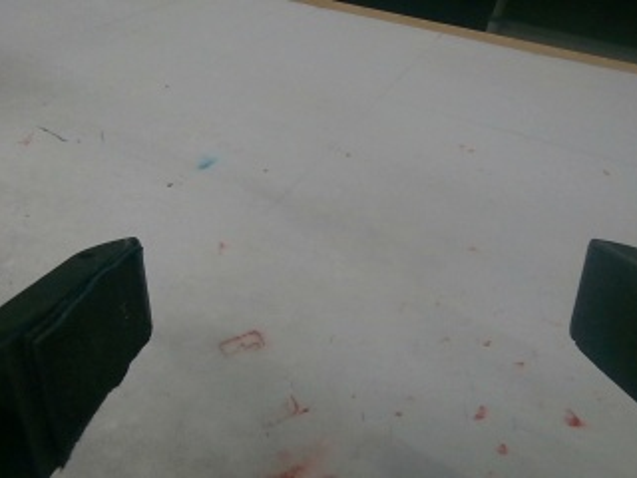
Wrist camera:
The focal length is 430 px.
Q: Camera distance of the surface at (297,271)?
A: 167 millimeters
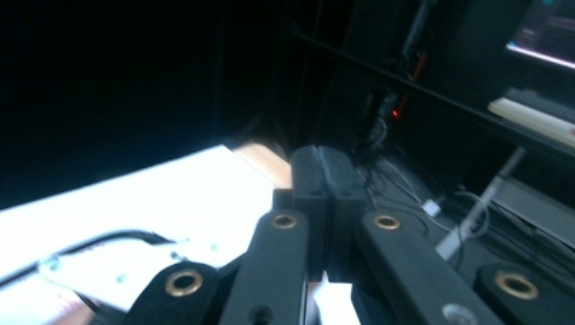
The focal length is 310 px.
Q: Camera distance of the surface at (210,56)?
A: 1167 millimeters
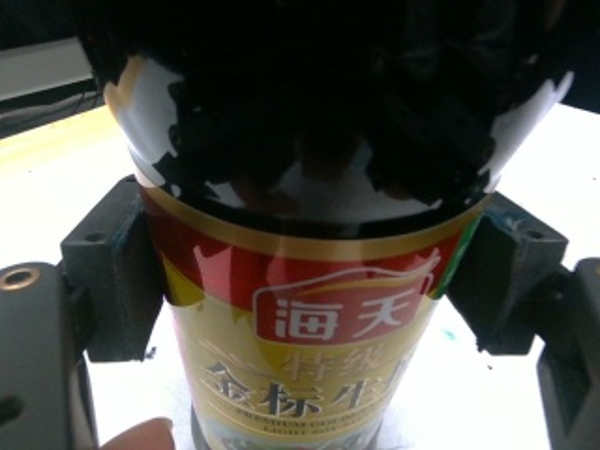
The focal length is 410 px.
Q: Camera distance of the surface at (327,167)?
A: 55 millimeters
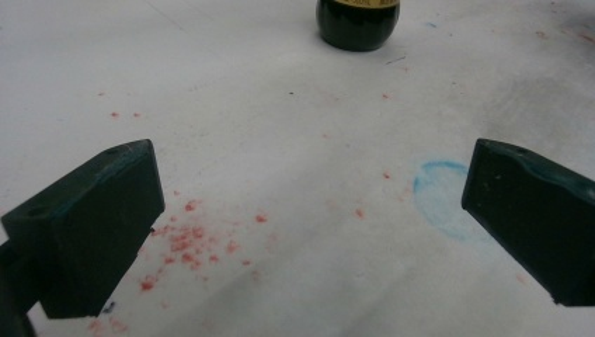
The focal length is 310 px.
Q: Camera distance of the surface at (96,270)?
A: 61 millimeters
